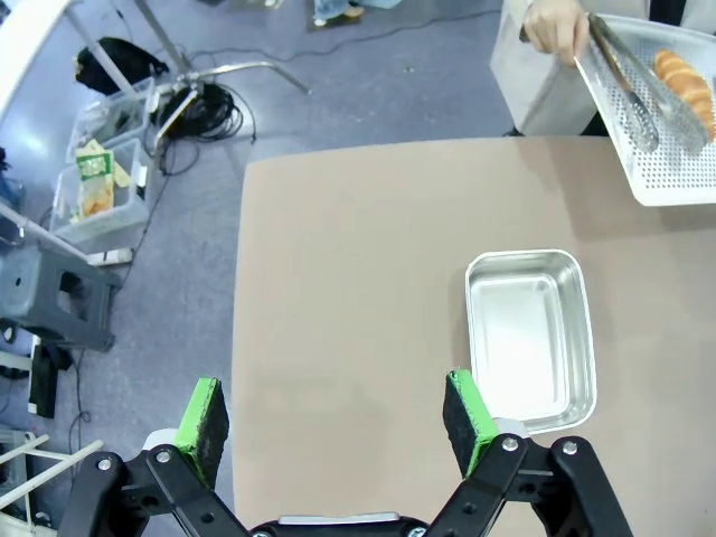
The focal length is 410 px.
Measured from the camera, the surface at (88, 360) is 1463mm away.
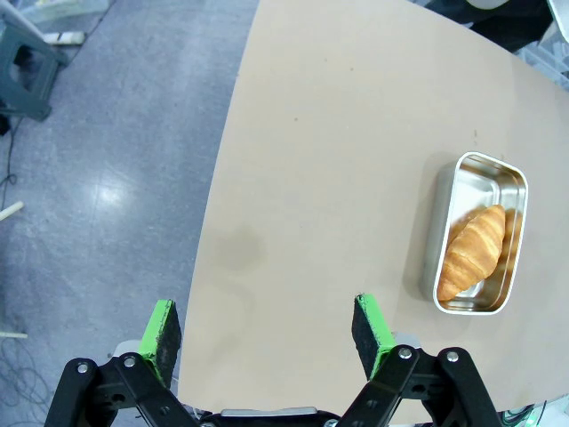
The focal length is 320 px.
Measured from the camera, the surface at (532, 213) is 391mm away.
